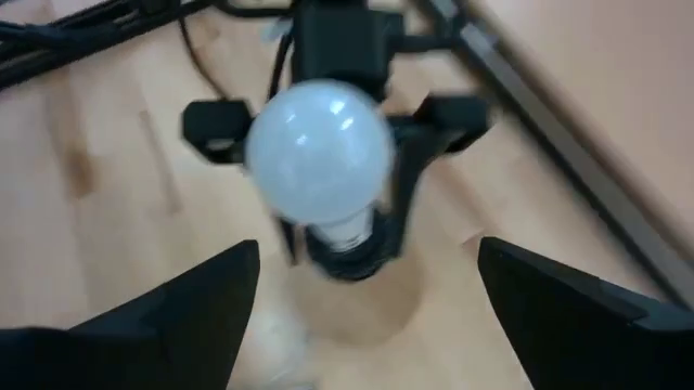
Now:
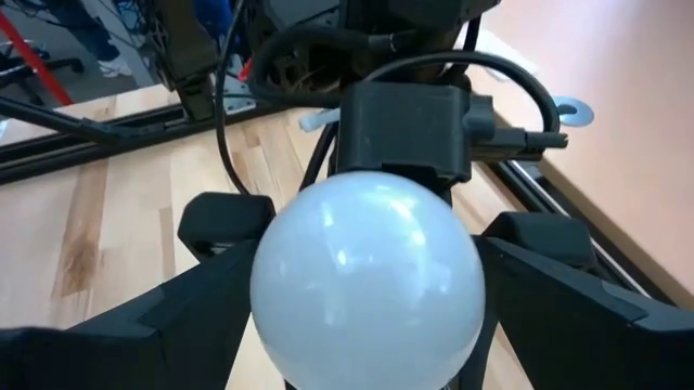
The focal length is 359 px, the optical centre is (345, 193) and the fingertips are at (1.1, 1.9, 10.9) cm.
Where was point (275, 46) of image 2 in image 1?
out of view
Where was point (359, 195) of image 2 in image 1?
[310, 100]
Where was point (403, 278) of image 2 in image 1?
[339, 151]
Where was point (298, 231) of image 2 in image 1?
[273, 129]
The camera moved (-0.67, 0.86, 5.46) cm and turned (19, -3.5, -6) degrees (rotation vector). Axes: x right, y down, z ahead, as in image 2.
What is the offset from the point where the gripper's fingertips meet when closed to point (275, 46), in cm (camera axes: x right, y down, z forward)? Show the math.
Match in image 1: out of view, so can't triangulate
Depth by eye ≈ 21.4 cm
Right of the camera = (x - centre x) · depth / focal length = (275 - 345) · 21.4 / 359 = -4.2 cm
Down from the camera = (y - centre y) · depth / focal length = (46 - 193) · 21.4 / 359 = -8.8 cm
Offset = (right, down, depth) - fingertips = (-4.2, -8.8, 21.4) - (1.1, 1.9, 10.9) = (-5.3, -10.7, 10.5) cm
Between the fingers? no
